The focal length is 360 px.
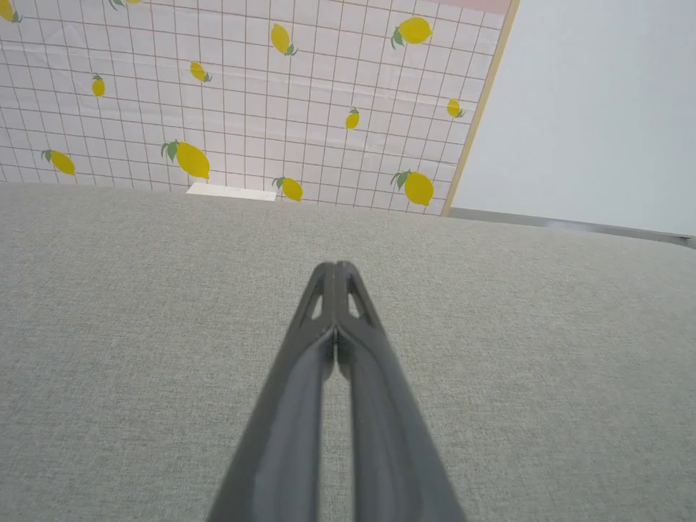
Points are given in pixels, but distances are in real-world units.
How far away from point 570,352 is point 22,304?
1.296 feet

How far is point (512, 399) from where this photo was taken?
0.756 feet

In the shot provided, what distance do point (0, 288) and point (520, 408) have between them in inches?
14.36

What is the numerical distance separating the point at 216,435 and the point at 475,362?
0.171 meters

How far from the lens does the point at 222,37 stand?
0.709 m

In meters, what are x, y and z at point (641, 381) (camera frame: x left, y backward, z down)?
(-0.212, -0.264, 0.087)

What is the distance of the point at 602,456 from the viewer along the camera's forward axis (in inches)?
8.35

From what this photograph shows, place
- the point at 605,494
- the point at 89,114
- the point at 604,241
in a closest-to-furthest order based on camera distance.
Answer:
1. the point at 605,494
2. the point at 604,241
3. the point at 89,114

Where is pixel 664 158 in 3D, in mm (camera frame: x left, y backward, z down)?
(-975, -1110, -317)

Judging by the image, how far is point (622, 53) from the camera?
0.921m

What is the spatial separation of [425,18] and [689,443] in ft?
2.613

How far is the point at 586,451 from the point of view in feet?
0.697

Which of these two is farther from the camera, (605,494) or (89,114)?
(89,114)

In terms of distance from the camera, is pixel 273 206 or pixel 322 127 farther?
pixel 322 127

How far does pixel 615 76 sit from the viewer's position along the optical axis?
95.3 cm

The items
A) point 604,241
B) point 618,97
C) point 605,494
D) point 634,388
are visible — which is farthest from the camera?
point 618,97

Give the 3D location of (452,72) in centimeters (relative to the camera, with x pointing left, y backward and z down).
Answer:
(-23.2, -78.6, -42.3)

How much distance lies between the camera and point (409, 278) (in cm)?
31.6

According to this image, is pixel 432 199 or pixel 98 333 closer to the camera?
pixel 98 333

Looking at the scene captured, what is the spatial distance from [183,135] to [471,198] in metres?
0.865

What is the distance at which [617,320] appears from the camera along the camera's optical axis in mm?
319

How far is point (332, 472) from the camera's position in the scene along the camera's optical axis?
17.5cm

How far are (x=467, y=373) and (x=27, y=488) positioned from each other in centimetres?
24.5
